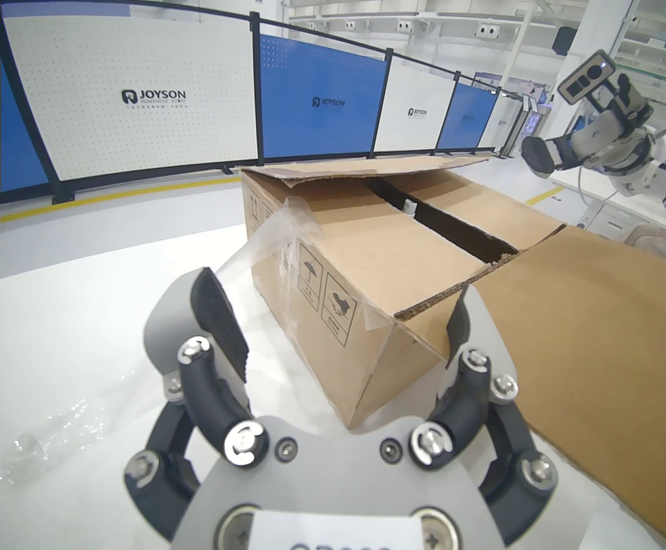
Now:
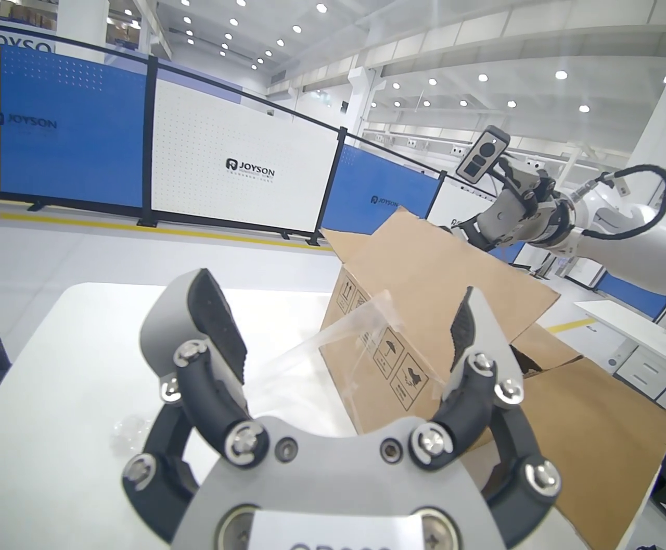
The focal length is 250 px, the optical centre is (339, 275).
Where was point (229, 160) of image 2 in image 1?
[124, 92]
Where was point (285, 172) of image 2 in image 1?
[198, 90]
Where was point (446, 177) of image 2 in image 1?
[394, 56]
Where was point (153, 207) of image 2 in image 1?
[61, 178]
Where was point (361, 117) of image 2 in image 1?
[283, 3]
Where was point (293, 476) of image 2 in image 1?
on the gripper
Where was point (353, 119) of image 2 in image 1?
[272, 6]
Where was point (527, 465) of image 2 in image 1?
on the gripper
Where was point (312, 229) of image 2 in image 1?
[255, 155]
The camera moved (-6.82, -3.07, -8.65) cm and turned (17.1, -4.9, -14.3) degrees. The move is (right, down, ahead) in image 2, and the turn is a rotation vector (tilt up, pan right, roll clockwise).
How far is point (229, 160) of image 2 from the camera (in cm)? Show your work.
In image 1: (124, 92)
Lens distortion: too large to triangulate
Estimated depth ≈ 201.4 cm
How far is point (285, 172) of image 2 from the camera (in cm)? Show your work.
In image 1: (198, 90)
Lens distortion: too large to triangulate
Estimated depth ≈ 226.1 cm
